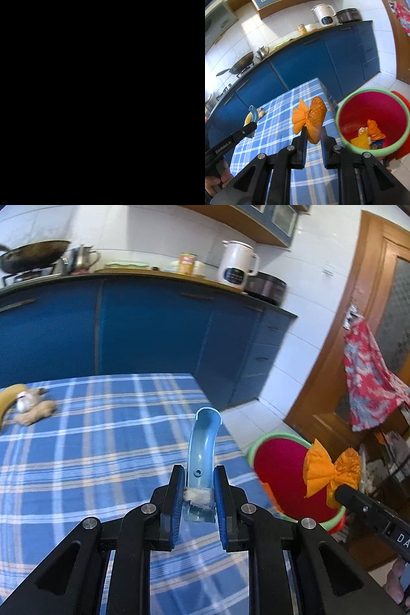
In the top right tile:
Say which is more distant from the camera: the surface at (x=336, y=128) or the crumpled orange wrapper at (x=313, y=116).
the surface at (x=336, y=128)
How far is the surface at (x=334, y=33) from me, looking through this camera?
67.6 centimetres
Answer this for the image: the surface at (x=247, y=43) closer to the camera than the surface at (x=301, y=33)?
no
The surface at (x=308, y=27) — depth?
81.1 centimetres
Estimate the camera's range to the surface at (x=392, y=78).
89.3 centimetres
